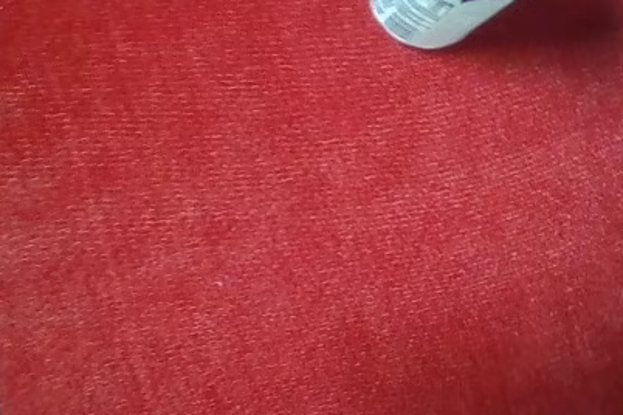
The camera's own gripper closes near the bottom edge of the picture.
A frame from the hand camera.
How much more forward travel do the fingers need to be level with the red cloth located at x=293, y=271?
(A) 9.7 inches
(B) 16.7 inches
(A) 9.7 inches
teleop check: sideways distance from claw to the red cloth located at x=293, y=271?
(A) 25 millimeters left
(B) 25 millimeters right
(A) 25 millimeters left
